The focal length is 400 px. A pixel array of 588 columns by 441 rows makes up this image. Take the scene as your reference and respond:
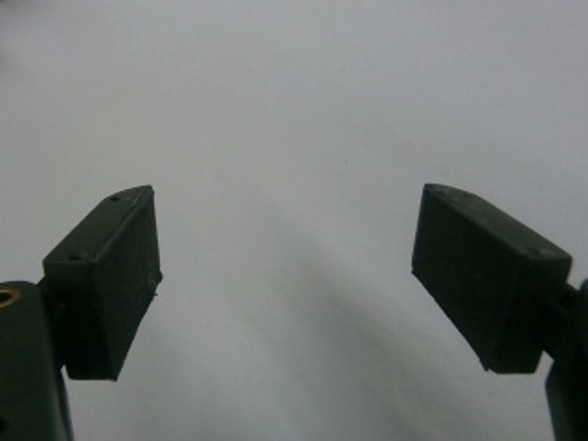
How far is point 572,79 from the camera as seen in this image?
19.3 centimetres

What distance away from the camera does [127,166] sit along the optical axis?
193 mm

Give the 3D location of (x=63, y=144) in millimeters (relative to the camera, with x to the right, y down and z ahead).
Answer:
(-126, -42, 207)

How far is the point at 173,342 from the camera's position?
14.3cm

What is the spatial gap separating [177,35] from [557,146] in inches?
8.47

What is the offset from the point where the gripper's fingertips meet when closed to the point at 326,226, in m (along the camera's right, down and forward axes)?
(0.014, -0.004, 0.051)

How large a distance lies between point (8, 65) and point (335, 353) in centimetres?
28.4

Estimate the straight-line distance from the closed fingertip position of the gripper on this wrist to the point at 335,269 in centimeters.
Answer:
4.6

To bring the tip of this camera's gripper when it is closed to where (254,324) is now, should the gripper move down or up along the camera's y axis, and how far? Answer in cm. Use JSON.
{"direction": "down", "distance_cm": 3.1}

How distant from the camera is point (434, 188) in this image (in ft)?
0.333

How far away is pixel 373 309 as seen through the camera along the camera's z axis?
0.144 metres

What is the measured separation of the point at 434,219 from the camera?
9.9 cm

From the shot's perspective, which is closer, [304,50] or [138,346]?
[138,346]

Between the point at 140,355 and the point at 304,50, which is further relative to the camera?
the point at 304,50

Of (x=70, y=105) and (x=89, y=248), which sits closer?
(x=89, y=248)

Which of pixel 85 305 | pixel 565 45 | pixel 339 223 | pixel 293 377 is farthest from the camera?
pixel 565 45

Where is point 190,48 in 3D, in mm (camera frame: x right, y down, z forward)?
(-63, -105, 238)

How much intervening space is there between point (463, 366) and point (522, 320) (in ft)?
0.205

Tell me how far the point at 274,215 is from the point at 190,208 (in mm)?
39

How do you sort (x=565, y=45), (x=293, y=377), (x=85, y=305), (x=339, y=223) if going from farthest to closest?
(x=565, y=45)
(x=339, y=223)
(x=293, y=377)
(x=85, y=305)

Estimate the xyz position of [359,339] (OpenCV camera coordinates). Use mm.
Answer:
(22, 41, 139)

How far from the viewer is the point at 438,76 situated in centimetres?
20.3

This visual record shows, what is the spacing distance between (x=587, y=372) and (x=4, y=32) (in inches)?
14.81

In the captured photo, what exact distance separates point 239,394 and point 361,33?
0.196m

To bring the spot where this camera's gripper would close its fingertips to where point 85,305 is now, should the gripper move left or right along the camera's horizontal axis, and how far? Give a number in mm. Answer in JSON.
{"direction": "left", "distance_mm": 36}

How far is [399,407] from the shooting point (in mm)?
127

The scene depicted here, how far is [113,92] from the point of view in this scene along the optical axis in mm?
225
